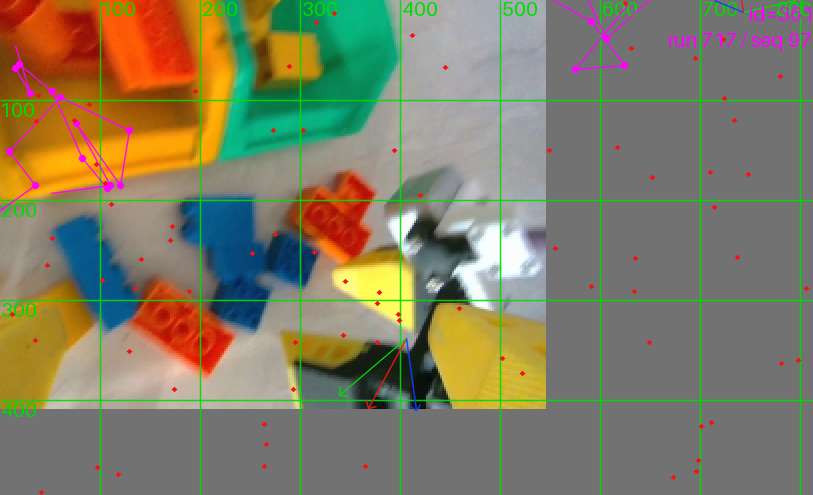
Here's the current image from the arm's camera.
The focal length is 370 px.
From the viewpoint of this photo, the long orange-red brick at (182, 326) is 9.0 inches away.
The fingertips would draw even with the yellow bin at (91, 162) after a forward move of 4.3 inches.
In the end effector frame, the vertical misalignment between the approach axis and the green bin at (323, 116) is 0.2 inches up.
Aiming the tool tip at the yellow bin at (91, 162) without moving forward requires 3.1 inches to the left and 0.0 inches up.
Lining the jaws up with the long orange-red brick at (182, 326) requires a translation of 1.5 inches to the left and 4.2 inches down.
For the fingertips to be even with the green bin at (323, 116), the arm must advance 7.1 inches.
